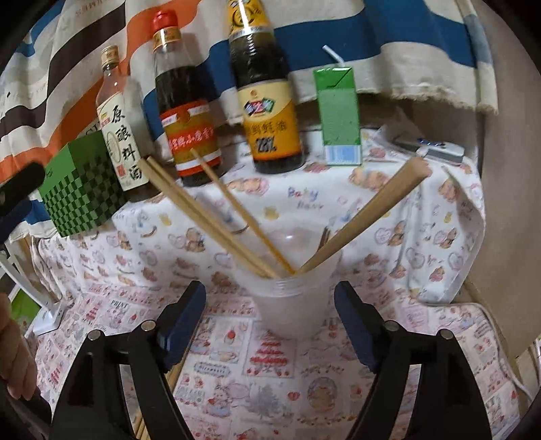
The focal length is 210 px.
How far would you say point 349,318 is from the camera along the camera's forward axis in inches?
3.50

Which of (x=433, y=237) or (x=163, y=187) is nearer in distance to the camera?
(x=163, y=187)

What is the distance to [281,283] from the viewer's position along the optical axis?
0.150m

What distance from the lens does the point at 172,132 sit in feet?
0.681

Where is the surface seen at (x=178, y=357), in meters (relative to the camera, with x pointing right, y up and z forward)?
(-0.036, -0.051, 0.064)

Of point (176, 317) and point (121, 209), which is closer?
point (176, 317)

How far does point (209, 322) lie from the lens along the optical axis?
24.2 cm

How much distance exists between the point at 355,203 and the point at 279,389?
8.19 inches

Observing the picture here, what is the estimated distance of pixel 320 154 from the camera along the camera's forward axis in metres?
0.258

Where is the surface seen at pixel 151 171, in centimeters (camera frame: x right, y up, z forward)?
(-9.9, 4.7, 14.7)

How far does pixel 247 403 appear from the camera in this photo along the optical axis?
0.145 m

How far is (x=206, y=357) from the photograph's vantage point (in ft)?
0.648

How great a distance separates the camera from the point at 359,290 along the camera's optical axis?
24.3cm

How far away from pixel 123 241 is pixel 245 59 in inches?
11.96

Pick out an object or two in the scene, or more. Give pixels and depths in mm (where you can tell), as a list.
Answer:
- red cap (164,20)
- white label (118,135): 205 mm
- straw (333,54): 176 mm
- translucent plastic cup (287,301): 160 mm
- green checkered box (81,190)
- counter (440,257): 249 mm

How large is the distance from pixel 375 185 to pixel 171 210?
23.7 centimetres

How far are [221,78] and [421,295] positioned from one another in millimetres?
460
